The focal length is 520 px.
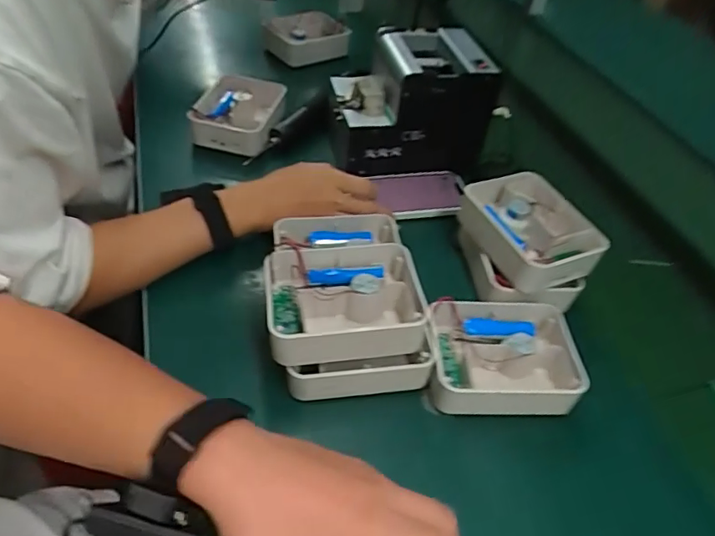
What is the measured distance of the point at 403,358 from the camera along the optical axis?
0.43m

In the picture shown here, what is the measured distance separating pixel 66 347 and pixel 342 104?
0.44 metres

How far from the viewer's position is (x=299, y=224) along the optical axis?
549mm

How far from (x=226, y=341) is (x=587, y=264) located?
39.5 cm

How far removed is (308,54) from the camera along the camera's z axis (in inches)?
34.39

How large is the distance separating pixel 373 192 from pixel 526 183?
0.17m

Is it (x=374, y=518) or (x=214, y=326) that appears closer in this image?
(x=374, y=518)

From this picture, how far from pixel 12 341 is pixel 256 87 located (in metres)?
0.50

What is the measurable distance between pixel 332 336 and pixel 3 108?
0.27 meters

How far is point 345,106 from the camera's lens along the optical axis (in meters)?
0.65

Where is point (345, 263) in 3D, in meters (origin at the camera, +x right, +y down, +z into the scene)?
(-0.011, -0.004, 0.468)

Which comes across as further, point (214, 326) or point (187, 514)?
point (214, 326)

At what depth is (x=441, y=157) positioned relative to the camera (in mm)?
672

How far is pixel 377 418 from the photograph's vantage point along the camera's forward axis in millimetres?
541

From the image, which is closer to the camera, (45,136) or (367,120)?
(45,136)

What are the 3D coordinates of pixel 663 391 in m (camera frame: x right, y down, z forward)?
(0.310, 0.126, 0.526)

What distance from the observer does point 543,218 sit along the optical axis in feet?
1.75

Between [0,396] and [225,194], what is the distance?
29.0 centimetres

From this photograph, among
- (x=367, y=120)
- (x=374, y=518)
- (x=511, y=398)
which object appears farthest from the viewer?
(x=367, y=120)

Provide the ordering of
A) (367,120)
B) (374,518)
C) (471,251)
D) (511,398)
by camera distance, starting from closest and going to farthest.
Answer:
(374,518) → (511,398) → (471,251) → (367,120)

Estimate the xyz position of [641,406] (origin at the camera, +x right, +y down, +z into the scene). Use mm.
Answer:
(290, 141, 529)

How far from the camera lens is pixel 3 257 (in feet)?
1.24

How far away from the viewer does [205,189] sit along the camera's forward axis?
553 millimetres
